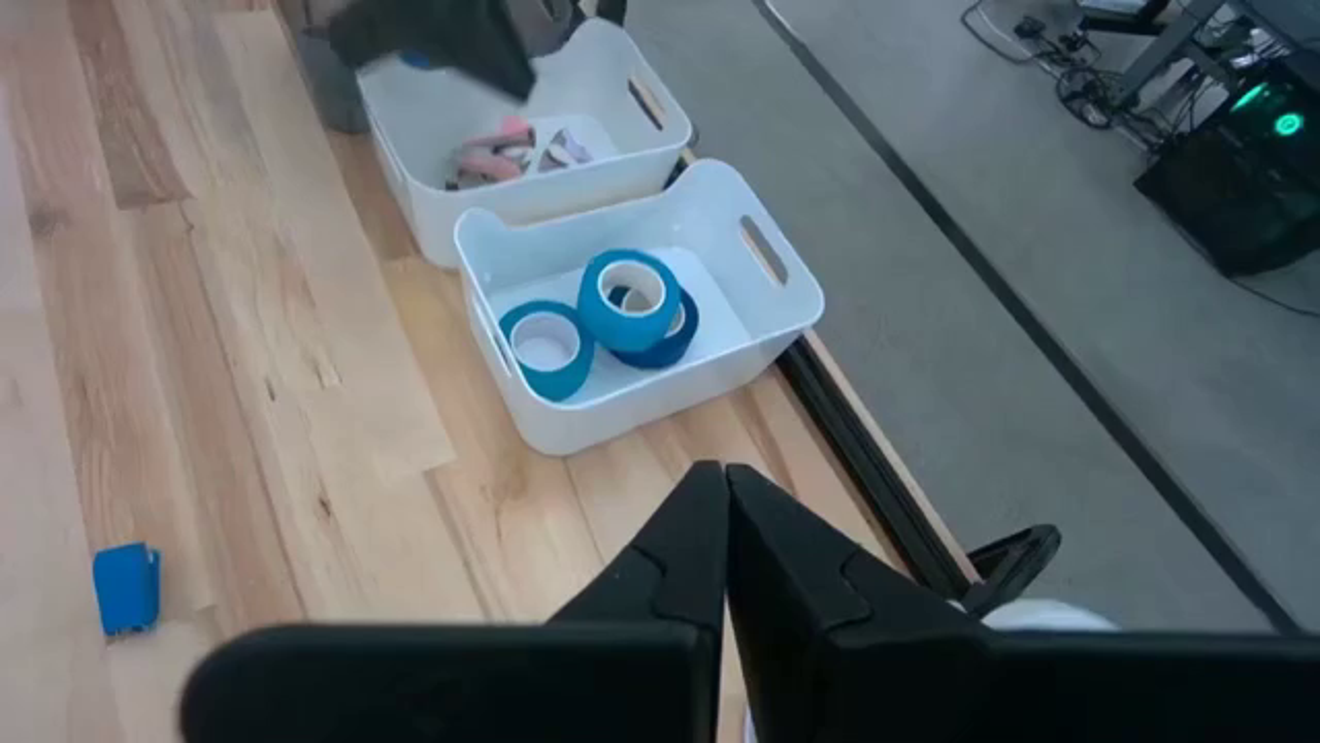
Taking the camera as the origin, where is the bright-blue tape roll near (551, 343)? Express it as x, y, z in centimetres along x right, y up, z backward. Answer: [-7.0, 1.9, -42.2]
